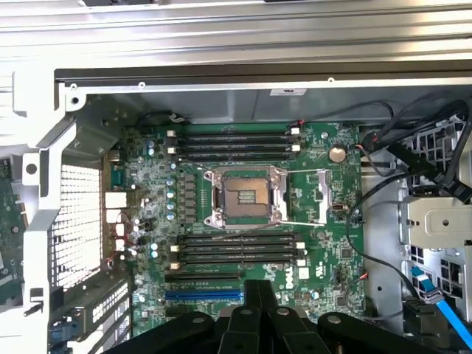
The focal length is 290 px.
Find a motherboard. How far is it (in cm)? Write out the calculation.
Pixel: (231, 203)
Edges: (110, 232), (346, 216)
Apparent size = √((346 − 110)² + (232 − 216)²) = 237 px
Physical size ≈ 28.5 cm
Distance from the camera = focal length × physical size / apparent size = 290 × 28.5 / 237 = 34.9 cm
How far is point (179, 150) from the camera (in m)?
0.35
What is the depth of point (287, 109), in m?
0.30
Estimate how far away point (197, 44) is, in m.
0.38
